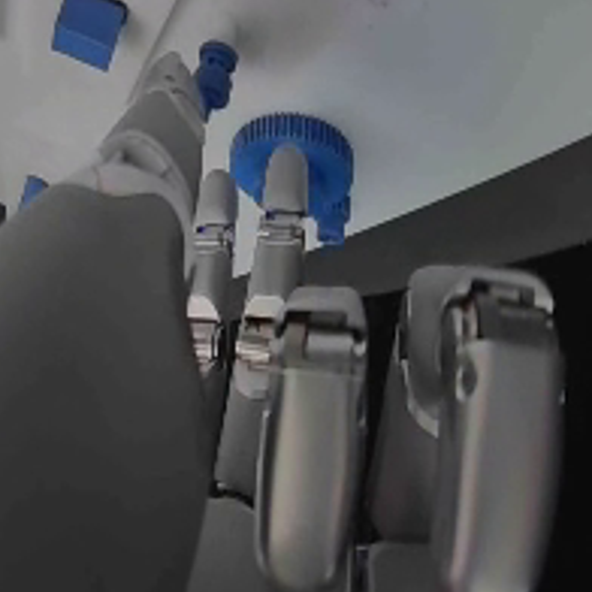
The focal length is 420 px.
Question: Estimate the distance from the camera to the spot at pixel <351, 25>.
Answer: 13.1 cm

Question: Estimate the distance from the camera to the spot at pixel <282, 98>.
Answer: 16.5 cm

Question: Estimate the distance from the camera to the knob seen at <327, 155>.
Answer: 17.7 cm

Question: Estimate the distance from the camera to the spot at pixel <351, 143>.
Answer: 18.8 cm

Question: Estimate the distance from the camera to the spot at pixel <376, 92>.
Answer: 15.9 cm

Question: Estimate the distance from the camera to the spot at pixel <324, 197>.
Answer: 19.4 cm

